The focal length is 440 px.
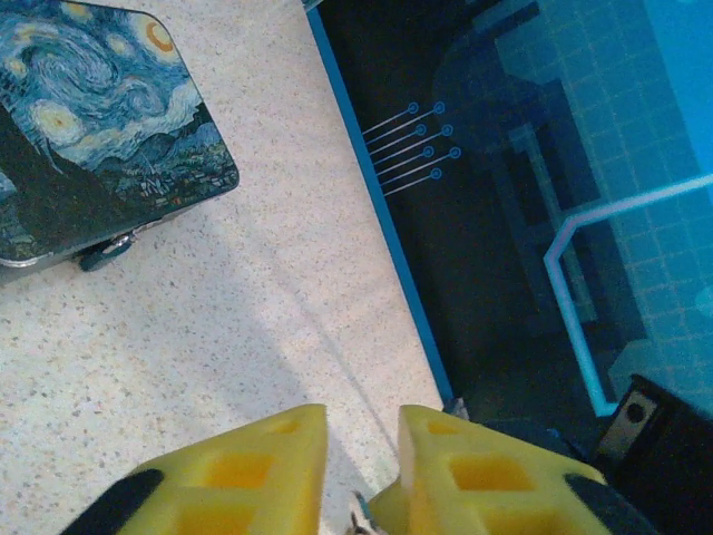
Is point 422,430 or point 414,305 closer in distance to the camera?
point 422,430

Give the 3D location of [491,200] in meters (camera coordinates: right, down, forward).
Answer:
(0.206, -0.102, 0.659)

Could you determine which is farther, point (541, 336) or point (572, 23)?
point (541, 336)

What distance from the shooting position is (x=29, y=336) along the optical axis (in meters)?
0.245

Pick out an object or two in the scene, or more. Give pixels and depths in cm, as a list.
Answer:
- padlock (106,252): 26.8 cm
- key (362,517): 9.2 cm

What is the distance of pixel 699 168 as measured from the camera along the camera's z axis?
0.537 m

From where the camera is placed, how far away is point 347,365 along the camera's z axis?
49.4 cm

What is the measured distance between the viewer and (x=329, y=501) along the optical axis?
1.335 ft

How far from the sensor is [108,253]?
0.882 feet

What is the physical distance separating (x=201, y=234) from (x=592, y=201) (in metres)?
0.517

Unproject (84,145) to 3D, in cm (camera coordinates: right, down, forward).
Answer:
(-14.3, -6.4, 22.6)

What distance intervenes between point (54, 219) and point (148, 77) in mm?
121

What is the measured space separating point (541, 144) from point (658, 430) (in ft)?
1.852

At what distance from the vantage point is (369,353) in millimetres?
542

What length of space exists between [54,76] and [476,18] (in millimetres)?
583

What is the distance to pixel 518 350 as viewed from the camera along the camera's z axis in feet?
2.223

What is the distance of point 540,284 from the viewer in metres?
0.647

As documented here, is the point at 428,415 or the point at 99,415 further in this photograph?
the point at 99,415
